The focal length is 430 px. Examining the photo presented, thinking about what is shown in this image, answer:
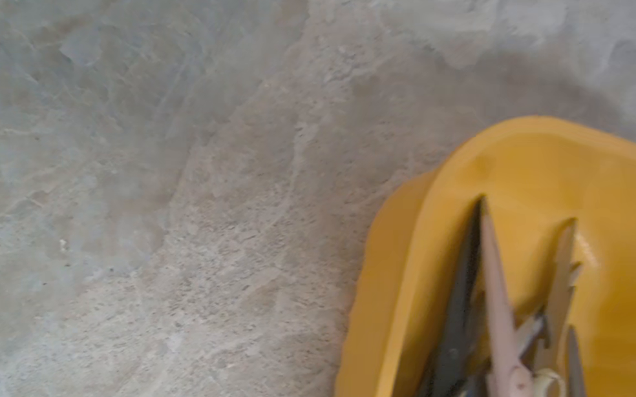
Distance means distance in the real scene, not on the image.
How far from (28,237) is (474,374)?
206 mm

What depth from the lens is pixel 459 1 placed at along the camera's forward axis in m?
0.239

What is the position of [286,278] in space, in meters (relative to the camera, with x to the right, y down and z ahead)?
(-0.016, 0.036, 0.202)

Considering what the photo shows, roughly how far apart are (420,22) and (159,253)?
160 mm

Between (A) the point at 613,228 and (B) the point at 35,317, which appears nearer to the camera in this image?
(B) the point at 35,317

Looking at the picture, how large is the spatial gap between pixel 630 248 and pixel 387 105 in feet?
0.451

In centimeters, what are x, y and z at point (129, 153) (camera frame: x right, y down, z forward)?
(-8.2, -1.7, 18.3)

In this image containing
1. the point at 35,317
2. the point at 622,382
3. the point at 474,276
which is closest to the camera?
the point at 35,317

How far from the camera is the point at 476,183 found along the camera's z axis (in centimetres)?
22.0

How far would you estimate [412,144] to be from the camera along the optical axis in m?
0.227

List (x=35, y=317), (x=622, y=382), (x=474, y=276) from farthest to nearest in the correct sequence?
1. (x=622, y=382)
2. (x=474, y=276)
3. (x=35, y=317)

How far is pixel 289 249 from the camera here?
0.667 feet

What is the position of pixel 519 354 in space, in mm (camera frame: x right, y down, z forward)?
(98, 74, 221)

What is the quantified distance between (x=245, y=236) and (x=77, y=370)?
0.093 metres

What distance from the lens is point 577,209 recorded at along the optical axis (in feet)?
0.785

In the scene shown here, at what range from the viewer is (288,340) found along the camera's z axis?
0.655 feet

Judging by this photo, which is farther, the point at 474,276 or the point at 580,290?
the point at 580,290

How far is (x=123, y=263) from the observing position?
178 mm

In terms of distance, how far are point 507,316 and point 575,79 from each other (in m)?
0.125

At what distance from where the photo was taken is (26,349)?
0.162 m

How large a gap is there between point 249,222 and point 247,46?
7.3cm

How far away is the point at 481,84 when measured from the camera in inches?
9.47

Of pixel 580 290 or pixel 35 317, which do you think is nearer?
pixel 35 317
